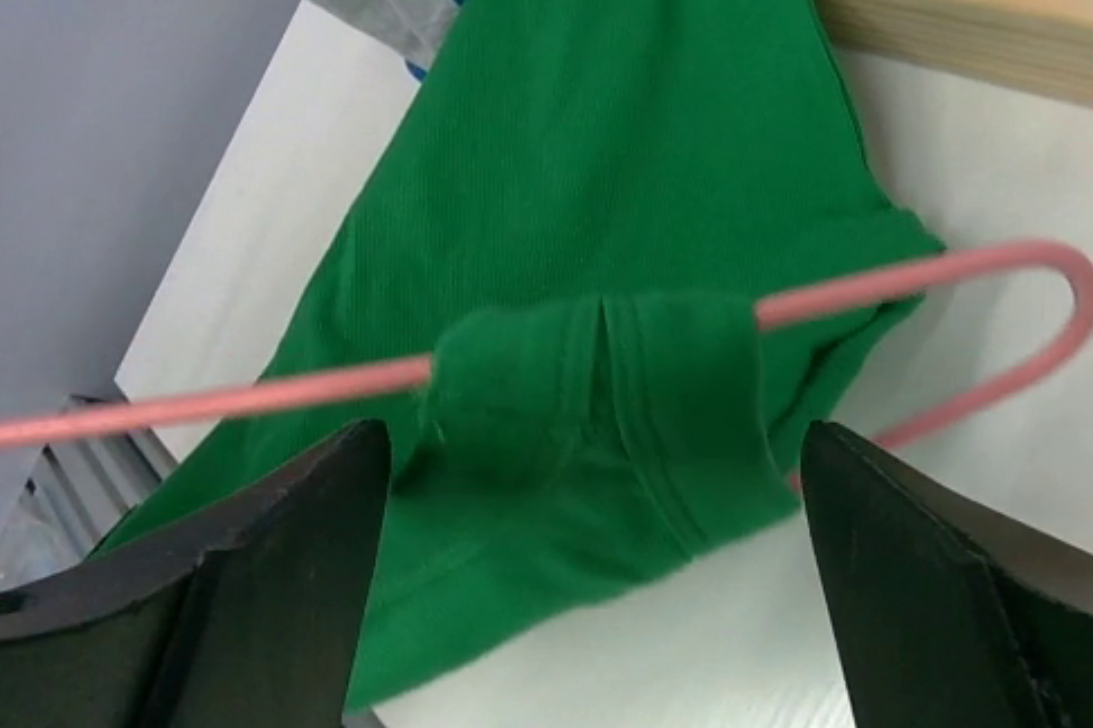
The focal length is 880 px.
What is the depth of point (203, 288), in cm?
58.7
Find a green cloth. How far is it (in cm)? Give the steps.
Pixel: (626, 153)
Edges: (403, 125), (832, 402)
Span in pixels = √((832 − 403)² + (402 − 125)²) = 511 px
Actual span ≈ 17.5 cm
Distance from the camera = focal length × actual span / span in pixels = 880 × 17.5 / 511 = 30.1 cm
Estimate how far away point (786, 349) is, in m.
0.266
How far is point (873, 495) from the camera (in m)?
0.114
